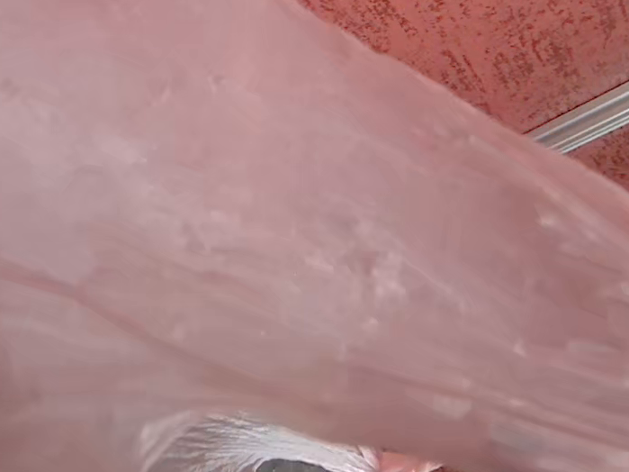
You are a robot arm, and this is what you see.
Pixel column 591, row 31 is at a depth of 0.699 m.
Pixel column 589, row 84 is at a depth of 0.807 m.
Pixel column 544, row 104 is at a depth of 0.811 m.
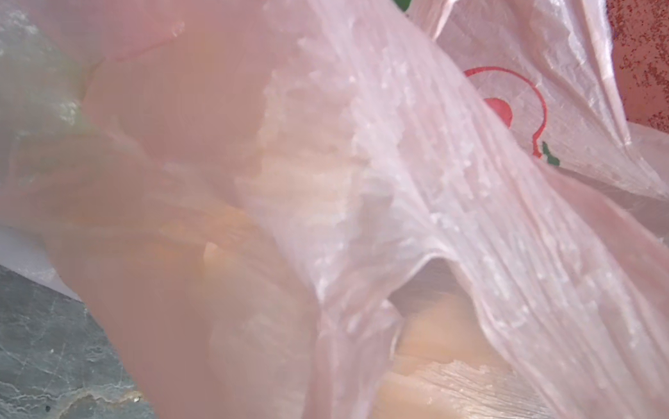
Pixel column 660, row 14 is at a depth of 0.577 m.
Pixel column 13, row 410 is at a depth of 0.191 m.
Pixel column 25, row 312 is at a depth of 0.203 m.
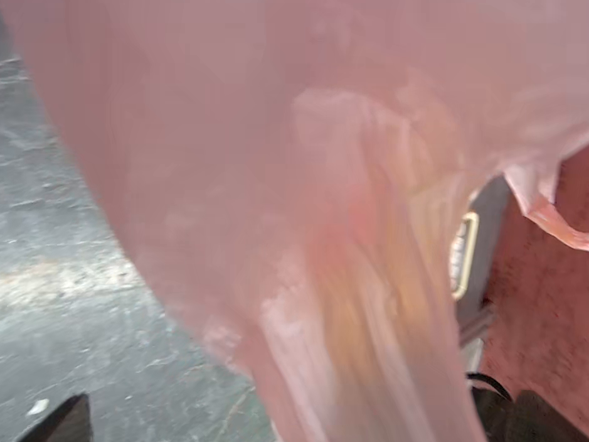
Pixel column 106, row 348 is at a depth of 0.258 m.
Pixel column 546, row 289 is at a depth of 0.769 m.
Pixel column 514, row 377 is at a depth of 0.833 m.
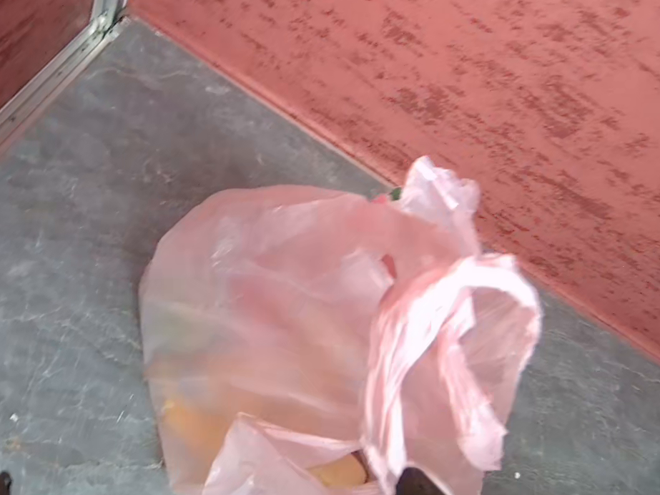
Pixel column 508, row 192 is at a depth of 0.747 m.
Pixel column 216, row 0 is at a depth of 0.616 m.
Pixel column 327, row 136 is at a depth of 0.720 m.
